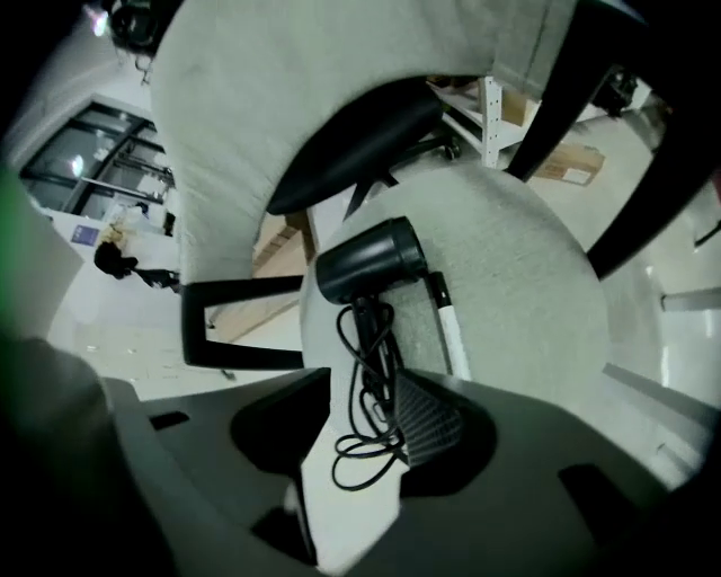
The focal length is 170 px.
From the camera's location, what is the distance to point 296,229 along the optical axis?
0.831m

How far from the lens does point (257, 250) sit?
3.021ft

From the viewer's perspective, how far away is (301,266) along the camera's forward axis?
762 mm

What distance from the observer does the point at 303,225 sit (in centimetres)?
86.8

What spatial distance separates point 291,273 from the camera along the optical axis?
792 mm

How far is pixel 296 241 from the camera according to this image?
0.824m

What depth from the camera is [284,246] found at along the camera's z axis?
88.0cm

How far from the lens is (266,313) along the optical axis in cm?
96.9
